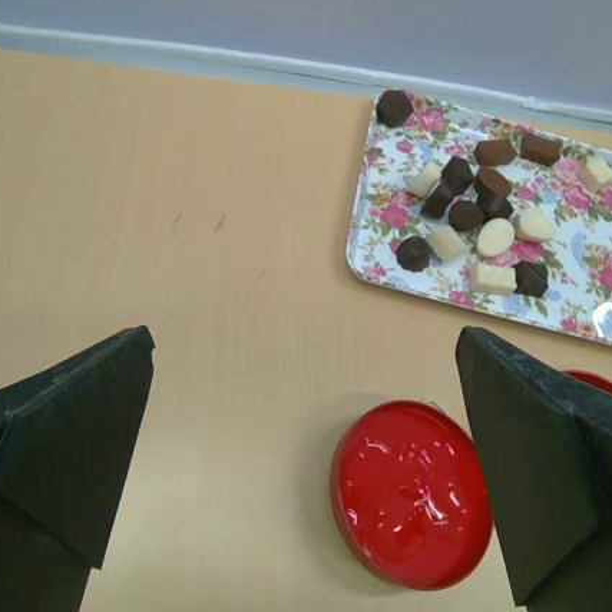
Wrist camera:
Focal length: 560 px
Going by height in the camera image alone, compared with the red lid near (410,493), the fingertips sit higher.
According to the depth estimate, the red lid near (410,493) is 352 millimeters from the camera.
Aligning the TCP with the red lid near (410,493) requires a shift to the right.
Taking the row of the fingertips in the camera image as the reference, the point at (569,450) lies below it.
